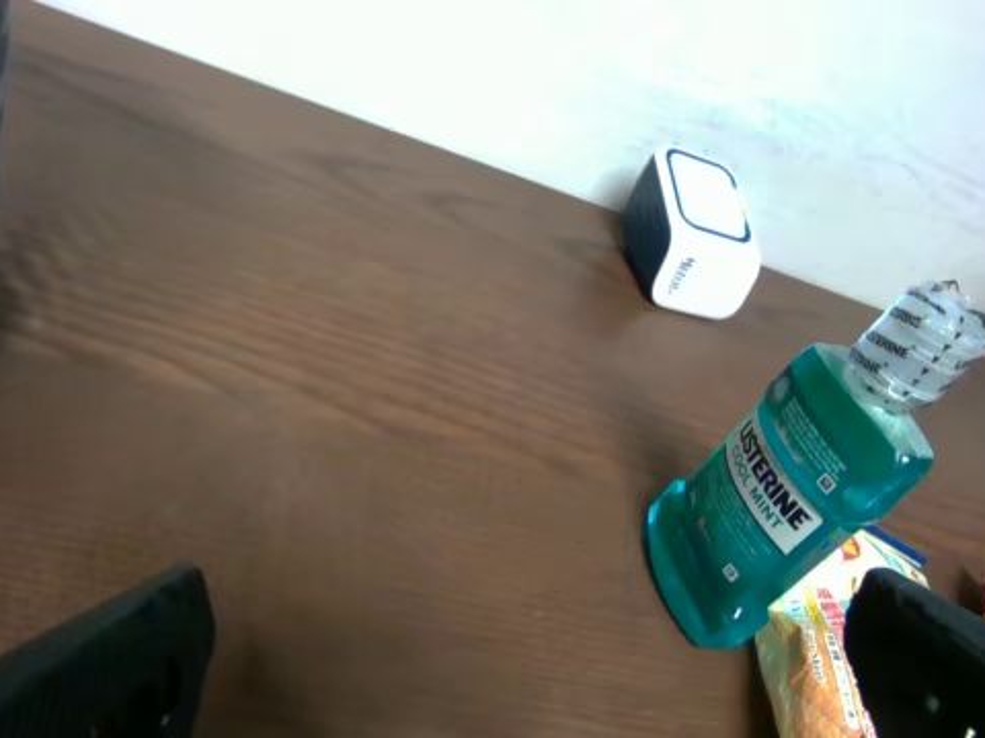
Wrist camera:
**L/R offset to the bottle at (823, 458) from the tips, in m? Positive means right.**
0.109

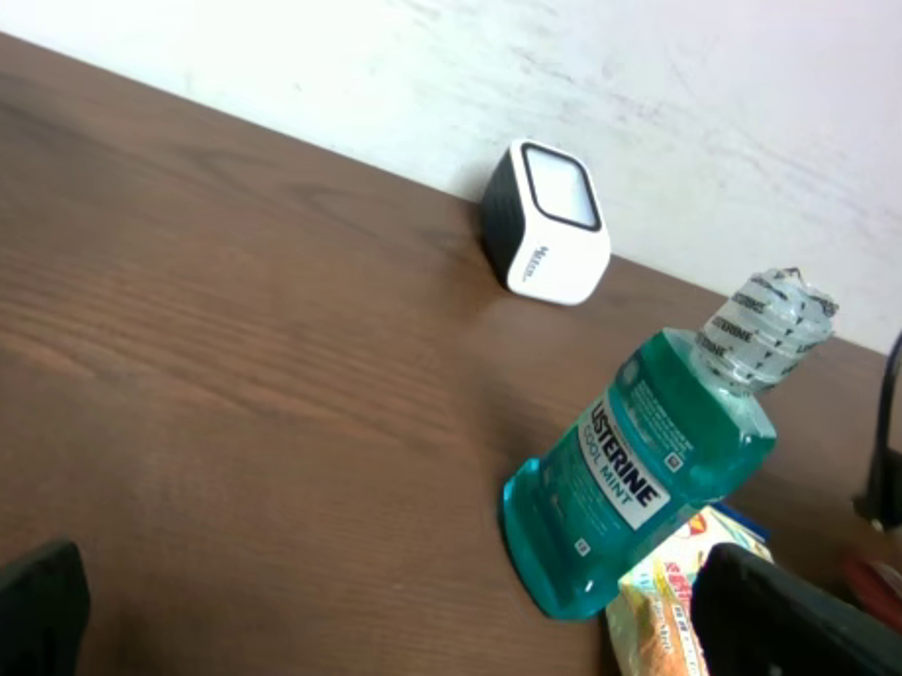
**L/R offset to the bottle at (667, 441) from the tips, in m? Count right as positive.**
0.108

